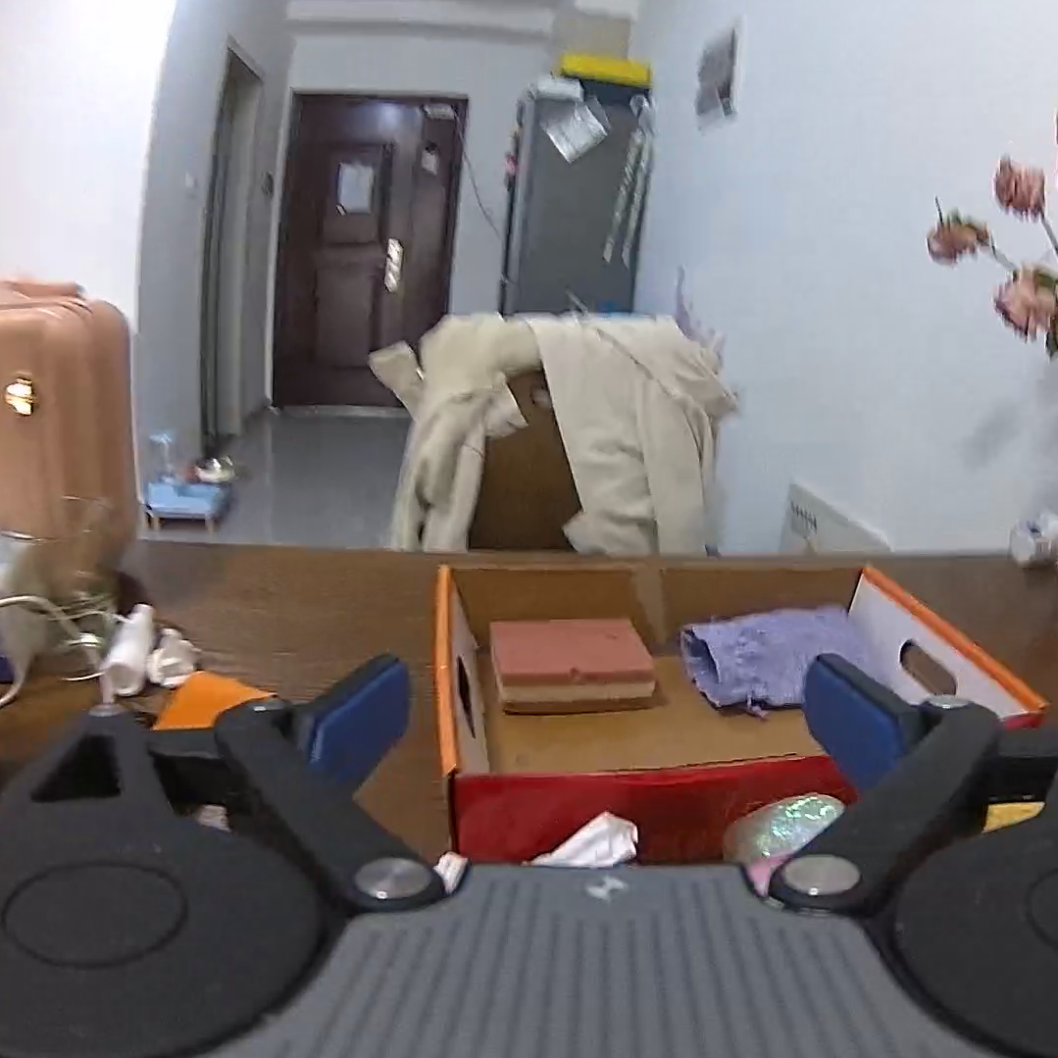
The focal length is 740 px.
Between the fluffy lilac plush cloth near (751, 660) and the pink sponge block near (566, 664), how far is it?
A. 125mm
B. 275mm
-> A. 125mm
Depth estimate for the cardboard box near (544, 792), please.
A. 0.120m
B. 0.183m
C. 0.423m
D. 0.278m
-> D. 0.278m
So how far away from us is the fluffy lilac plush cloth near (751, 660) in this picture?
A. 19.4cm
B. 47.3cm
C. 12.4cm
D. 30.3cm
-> B. 47.3cm
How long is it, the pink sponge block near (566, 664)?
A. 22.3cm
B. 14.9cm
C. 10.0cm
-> C. 10.0cm
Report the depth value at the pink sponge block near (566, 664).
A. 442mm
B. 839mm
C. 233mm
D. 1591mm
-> A. 442mm
